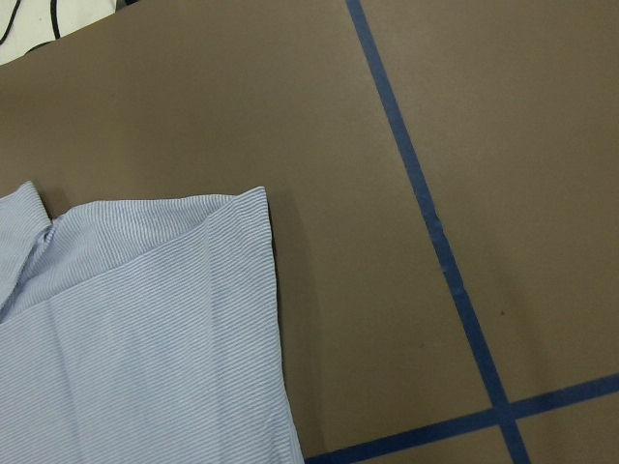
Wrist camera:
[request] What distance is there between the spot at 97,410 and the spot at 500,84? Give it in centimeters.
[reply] Around 37 cm.
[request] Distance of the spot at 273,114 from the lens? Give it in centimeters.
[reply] Looks like 35 cm.
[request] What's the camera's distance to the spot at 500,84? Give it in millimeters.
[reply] Depth: 313 mm.
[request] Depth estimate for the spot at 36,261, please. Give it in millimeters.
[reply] That's 357 mm.
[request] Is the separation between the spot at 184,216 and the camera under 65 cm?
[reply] yes
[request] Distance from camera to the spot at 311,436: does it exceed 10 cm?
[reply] yes
